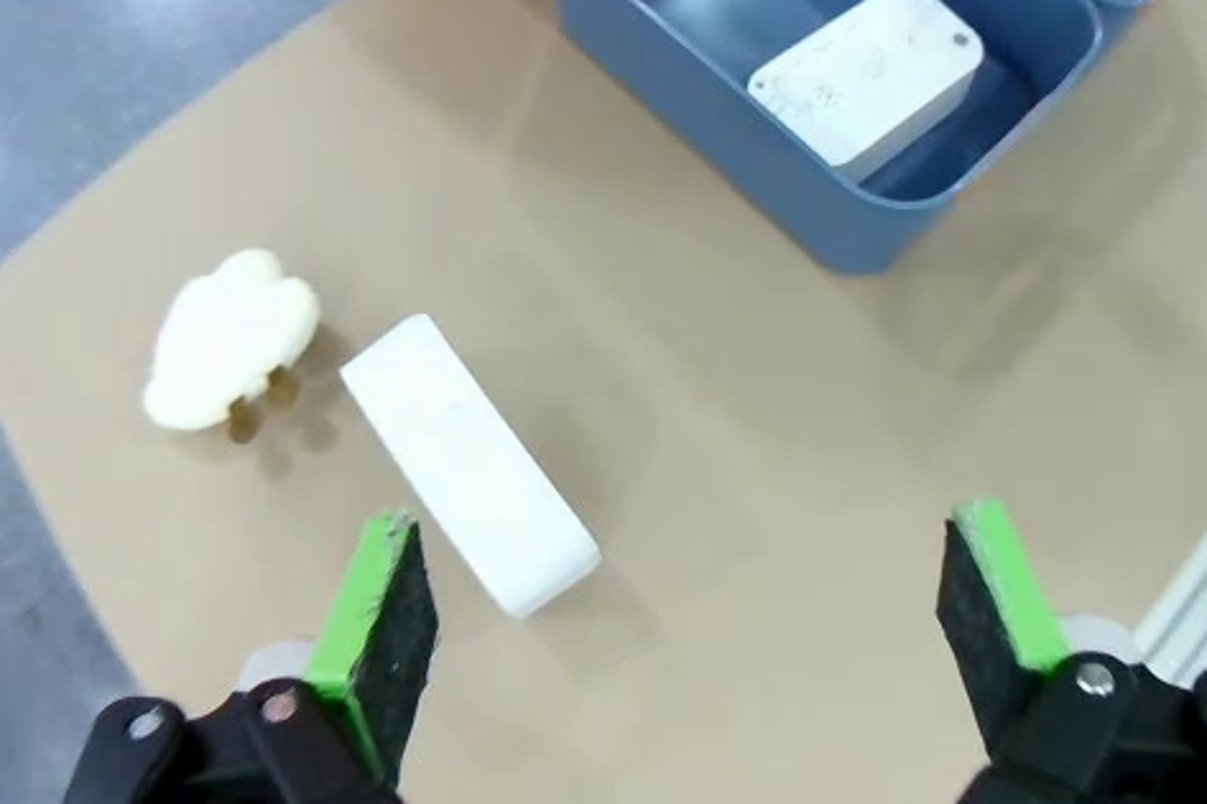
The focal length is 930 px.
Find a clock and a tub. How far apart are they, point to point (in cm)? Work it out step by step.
Clock: at (868, 77), depth ≈ 47.5 cm
Tub: at (728, 156), depth ≈ 48.4 cm
Gap in the image plane ≈ 8.5 cm
Depth gap = 48.4 - 47.5 = 0.9 cm
Total distance = sqrt(gap in the image plane^2 + depth gap^2) = sqrt(8.5^2 + 0.9^2) = 8.5 cm
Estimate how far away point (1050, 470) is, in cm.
45.7
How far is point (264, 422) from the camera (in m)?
0.442
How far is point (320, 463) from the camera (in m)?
0.437
